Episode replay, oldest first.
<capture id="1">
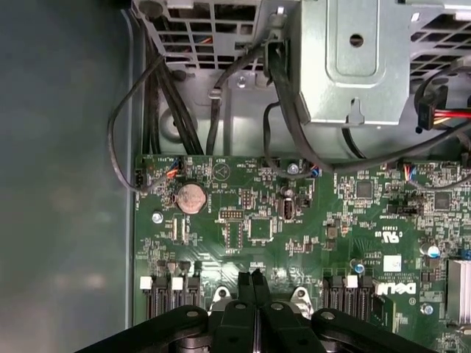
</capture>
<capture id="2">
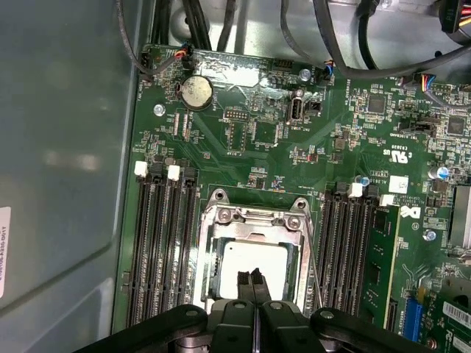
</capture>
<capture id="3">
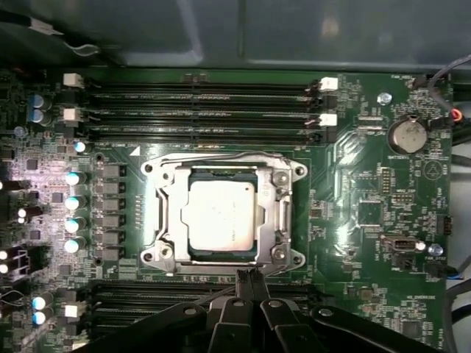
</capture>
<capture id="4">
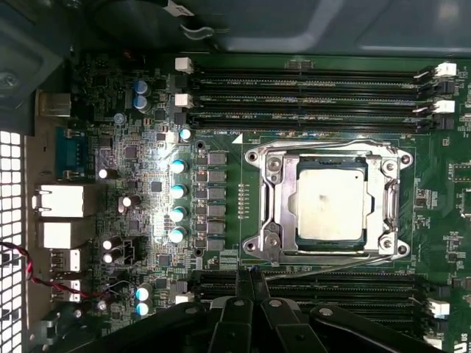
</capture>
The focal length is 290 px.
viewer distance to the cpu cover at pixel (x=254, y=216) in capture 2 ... 19.1 cm.
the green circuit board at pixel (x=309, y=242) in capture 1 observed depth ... 20.7 cm.
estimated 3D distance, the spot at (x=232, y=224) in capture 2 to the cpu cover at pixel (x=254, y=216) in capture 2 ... 1.5 cm.
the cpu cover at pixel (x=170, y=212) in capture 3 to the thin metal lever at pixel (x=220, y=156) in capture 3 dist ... 4.6 cm.
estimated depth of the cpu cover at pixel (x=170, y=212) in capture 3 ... 17.7 cm.
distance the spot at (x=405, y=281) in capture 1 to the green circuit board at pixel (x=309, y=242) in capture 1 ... 7.6 cm.
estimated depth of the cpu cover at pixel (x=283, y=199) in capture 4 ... 17.3 cm.
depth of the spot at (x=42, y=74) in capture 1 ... 10.2 cm.
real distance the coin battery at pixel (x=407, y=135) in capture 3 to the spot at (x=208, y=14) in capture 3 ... 13.4 cm.
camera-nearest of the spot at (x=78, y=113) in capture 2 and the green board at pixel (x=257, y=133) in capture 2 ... The spot at (x=78, y=113) in capture 2.
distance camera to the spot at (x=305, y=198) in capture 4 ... 17.2 cm.
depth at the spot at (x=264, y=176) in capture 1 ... 20.6 cm.
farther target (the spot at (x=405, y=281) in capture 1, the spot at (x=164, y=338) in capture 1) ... The spot at (x=405, y=281) in capture 1.
